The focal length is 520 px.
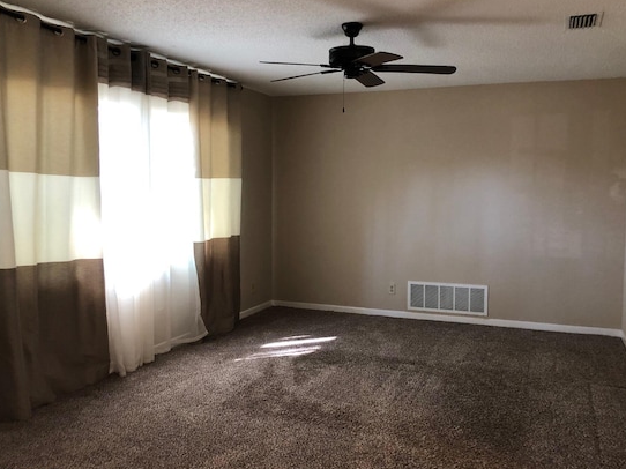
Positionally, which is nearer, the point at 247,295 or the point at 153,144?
the point at 153,144

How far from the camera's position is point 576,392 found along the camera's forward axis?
3.62 metres

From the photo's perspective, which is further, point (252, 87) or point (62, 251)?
point (252, 87)

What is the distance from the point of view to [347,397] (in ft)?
11.6

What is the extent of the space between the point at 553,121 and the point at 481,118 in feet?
2.29

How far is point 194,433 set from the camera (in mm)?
3055

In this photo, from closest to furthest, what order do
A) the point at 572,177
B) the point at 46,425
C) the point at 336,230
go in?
the point at 46,425 < the point at 572,177 < the point at 336,230

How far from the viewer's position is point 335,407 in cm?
340

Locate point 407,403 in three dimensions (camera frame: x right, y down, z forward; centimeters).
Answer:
(62, 111, 345)

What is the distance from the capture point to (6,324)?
10.3ft

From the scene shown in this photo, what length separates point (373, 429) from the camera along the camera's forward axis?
3089 mm

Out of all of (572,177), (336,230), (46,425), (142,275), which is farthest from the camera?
(336,230)

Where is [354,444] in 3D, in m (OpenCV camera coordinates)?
(0.23, 1.16, 2.91)

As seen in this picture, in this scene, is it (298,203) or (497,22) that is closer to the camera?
(497,22)

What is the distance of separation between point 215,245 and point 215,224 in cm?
20

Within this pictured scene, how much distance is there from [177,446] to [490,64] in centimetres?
379

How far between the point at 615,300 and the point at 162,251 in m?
4.26

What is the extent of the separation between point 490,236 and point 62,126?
407 cm

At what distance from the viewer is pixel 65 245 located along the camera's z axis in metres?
3.53

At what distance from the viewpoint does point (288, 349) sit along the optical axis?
4.63m

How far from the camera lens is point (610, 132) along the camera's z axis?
16.2ft

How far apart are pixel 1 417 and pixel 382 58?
3132mm

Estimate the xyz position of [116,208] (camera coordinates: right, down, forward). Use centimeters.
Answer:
(-147, -20, 394)
